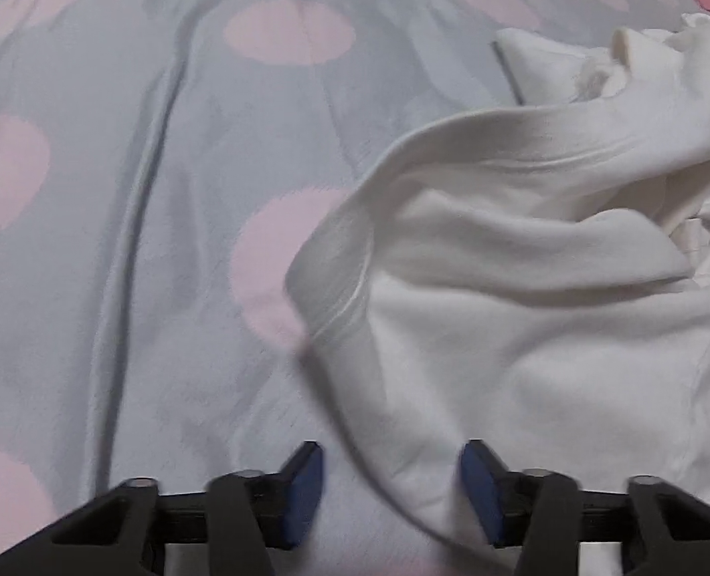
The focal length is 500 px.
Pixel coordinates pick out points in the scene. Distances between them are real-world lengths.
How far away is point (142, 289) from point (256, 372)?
5.0cm

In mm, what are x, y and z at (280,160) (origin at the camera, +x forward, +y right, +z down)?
(199, -31, -52)

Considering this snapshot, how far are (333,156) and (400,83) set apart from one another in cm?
6.5

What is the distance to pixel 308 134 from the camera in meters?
0.21

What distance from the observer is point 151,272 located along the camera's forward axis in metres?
0.17

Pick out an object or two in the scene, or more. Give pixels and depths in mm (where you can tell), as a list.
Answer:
- bed [126,222]: 171 mm
- crumpled white garment [561,303]

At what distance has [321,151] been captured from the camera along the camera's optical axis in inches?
8.09

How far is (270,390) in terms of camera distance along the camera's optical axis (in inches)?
6.27

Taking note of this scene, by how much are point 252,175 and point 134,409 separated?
0.10 m

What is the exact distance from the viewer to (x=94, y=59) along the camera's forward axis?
0.20m

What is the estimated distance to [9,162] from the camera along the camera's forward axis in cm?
17.0

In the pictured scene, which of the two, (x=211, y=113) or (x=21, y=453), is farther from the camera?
(x=211, y=113)

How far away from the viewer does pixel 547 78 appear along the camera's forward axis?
251mm

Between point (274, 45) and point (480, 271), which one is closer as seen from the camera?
point (480, 271)

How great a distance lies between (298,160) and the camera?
201 mm

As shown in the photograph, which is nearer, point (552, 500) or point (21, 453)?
point (552, 500)

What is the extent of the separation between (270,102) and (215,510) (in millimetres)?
178

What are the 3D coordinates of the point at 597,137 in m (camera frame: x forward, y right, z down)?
(0.153, 0.081, -0.054)
